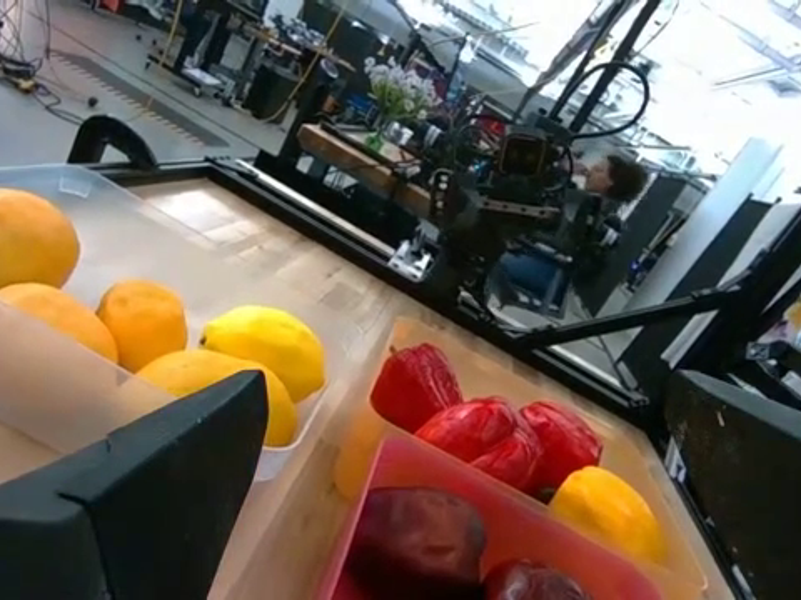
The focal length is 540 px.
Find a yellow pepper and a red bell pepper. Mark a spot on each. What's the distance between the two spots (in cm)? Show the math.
Yellow pepper: at (596, 502), depth ≈ 37.9 cm
Red bell pepper: at (474, 430), depth ≈ 35.5 cm
Gap in the image plane ≈ 10.5 cm
Depth gap = 37.9 − 35.5 = 2.4 cm
Total distance = √(gap in the image plane² + depth gap²) = √(10.5² + 2.4²) = 10.8 cm
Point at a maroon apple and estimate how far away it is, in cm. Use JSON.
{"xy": [418, 542], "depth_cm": 26.5}
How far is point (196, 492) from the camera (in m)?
0.080
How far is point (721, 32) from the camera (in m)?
4.365
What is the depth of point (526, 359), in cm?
77.4
